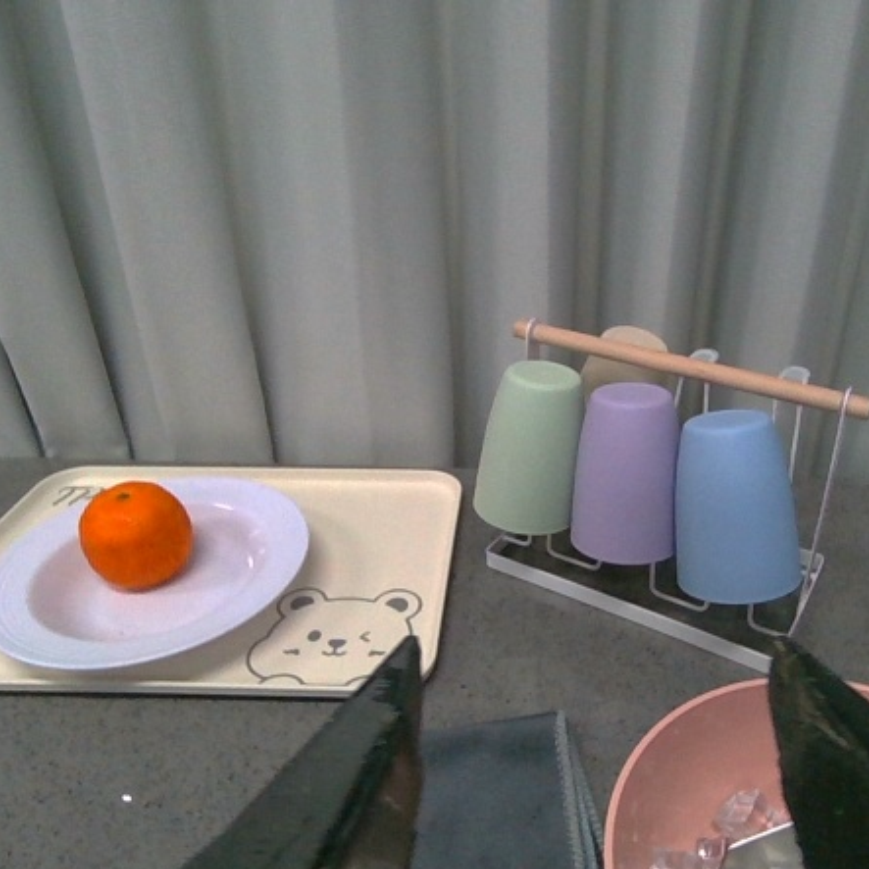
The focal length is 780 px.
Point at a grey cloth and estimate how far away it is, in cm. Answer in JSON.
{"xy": [509, 834], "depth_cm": 39.9}
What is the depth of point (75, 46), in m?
0.560
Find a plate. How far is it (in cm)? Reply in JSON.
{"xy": [51, 616], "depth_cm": 54.0}
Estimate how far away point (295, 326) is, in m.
0.686
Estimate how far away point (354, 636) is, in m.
0.541
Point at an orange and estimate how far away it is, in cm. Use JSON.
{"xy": [134, 528], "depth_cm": 55.7}
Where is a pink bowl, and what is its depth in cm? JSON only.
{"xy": [709, 750], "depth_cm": 37.0}
